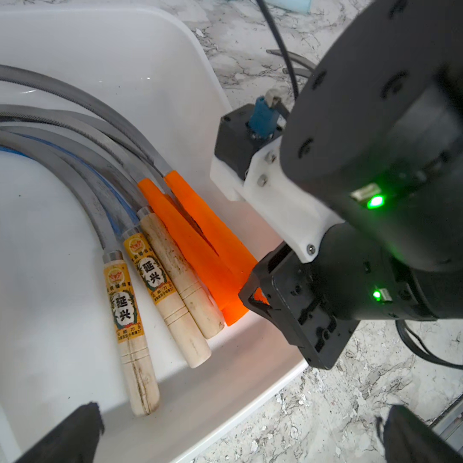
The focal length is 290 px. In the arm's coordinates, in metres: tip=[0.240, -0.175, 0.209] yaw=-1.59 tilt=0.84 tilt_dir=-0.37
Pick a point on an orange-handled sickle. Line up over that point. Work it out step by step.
Orange-handled sickle: pixel (213, 273)
Where the gripper would land: (160, 374)
Offset right in the picture ≈ 0.039 m
Offset up in the picture ≈ 0.087 m
Picture right, in the arm's axes = (cos(yaw), sin(yaw)) = (cos(-1.59), sin(-1.59)) = (-0.019, -1.000)
Picture up, in the arm's axes = (-sin(yaw), cos(yaw)) = (1.000, -0.019)
Move = offset right * picture right + offset up * picture up = 0.039 * (-0.019, -1.000) + 0.087 * (1.000, -0.019) = (0.086, -0.041) m
New position = tip + move = (0.240, -0.175) + (0.086, -0.041) = (0.326, -0.216) m
Length of the move = sqrt(0.086^2 + (-0.041)^2) = 0.095 m
Lined up already (within 0.02 m)? 0.095 >= 0.02, so no
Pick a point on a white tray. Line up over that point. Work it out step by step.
White tray: pixel (5, 235)
Where the gripper would land: (160, 374)
Offset right in the picture ≈ -0.142 m
Offset up in the picture ≈ 0.110 m
Picture right, in the arm's axes = (cos(yaw), sin(yaw)) = (cos(-1.59), sin(-1.59)) = (-0.019, -1.000)
Picture up, in the arm's axes = (-sin(yaw), cos(yaw)) = (1.000, -0.019)
Move = offset right * picture right + offset up * picture up = -0.142 * (-0.019, -1.000) + 0.110 * (1.000, -0.019) = (0.113, 0.140) m
New position = tip + move = (0.240, -0.175) + (0.113, 0.140) = (0.353, -0.035) m
Length of the move = sqrt(0.113^2 + 0.140^2) = 0.180 m
Lined up already (within 0.02 m)? 0.180 >= 0.02, so no
